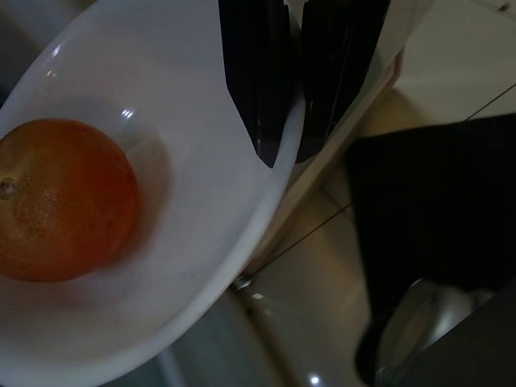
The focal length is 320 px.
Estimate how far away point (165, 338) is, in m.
0.083
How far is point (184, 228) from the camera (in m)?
0.129
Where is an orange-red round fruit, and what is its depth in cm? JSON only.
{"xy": [70, 193], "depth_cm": 11.1}
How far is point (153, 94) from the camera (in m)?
0.164
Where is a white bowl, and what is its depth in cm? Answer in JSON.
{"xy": [133, 70], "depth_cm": 16.6}
